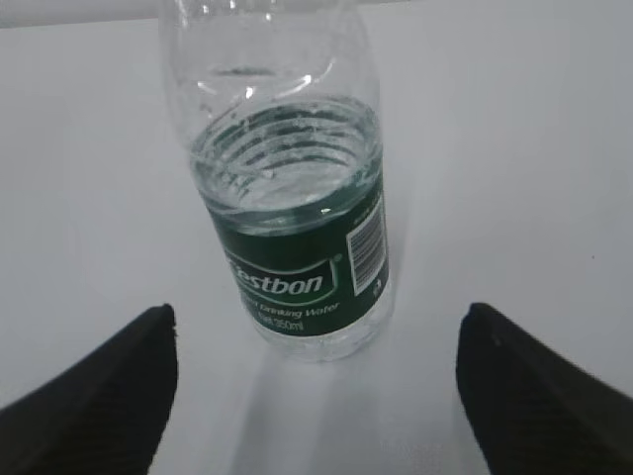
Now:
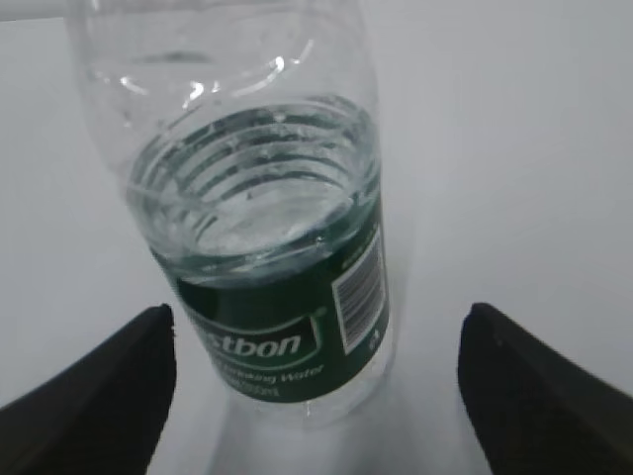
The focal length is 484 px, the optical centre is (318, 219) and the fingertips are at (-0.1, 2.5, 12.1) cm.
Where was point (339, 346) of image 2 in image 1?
[351, 288]
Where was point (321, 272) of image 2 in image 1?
[339, 225]
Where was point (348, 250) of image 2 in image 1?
[358, 210]
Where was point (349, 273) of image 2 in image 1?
[359, 228]
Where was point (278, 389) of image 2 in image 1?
[303, 323]
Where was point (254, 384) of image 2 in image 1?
[284, 319]
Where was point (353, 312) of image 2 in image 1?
[361, 261]
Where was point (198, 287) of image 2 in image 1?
[242, 235]
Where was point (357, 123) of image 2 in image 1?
[364, 117]
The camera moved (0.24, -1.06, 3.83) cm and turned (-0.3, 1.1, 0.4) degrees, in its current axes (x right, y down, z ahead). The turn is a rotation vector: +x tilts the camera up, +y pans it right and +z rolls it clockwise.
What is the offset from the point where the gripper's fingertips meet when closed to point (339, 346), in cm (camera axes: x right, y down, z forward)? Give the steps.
In image 1: (351, 288)
Lens distortion: small
Corrected for the turn = (351, 288) rotated by (0.3, -1.1, -0.4) degrees = (342, 285)
Shift in y = 285 − 346 = -61 px
Pixels from centre = 285 − 219 = 66 px
Depth = (focal length × move down − pixels from centre × move ahead) ÷ shift = (484 × (-1.06) − 66 × 3.83) ÷ (-61) = (-513.04 − 252.78) ÷ (-61) = -765.82 ÷ (-61) = 12.6 cm
Right of the camera = (x − centre x) × depth ÷ focal length = (339 − 318) × 12.6 ÷ 484 = 0.5 cm
Down from the camera = (y − centre y) × depth ÷ focal length = (346 − 219) × 12.6 ÷ 484 = 3.3 cm
Offset = (right, down, depth) − fingertips = (0.5, 3.3, 12.6) − (-0.1, 2.5, 12.1) = (0.6, 0.8, 0.5) cm
Between the fingers? yes
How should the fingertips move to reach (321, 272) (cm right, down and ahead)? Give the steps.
In image 1: (339, 225)
Lens distortion: small
Corrected for the turn = (339, 225) rotated by (0.3, -1.1, -0.4) degrees = (330, 222)
Shift in y = 222 − 272 = -50 px
Pixels from centre = 222 − 219 = 3 px
Depth = (focal length × move down − pixels from centre × move ahead) ÷ shift = (484 × (-1.06) − 3 × 3.83) ÷ (-50) = (-513.04 − 11.49) ÷ (-50) = -524.53 ÷ (-50) = 10.5 cm
Right of the camera = (x − centre x) × depth ÷ focal length = (321 − 318) × 10.5 ÷ 484 = 0.1 cm
Down from the camera = (y − centre y) × depth ÷ focal length = (272 − 219) × 10.5 ÷ 484 = 1.1 cm
Offset = (right, down, depth) − fingertips = (0.1, 1.1, 10.5) − (-0.1, 2.5, 12.1) = (0.2, -1.4, -1.6) cm
Between the fingers? no
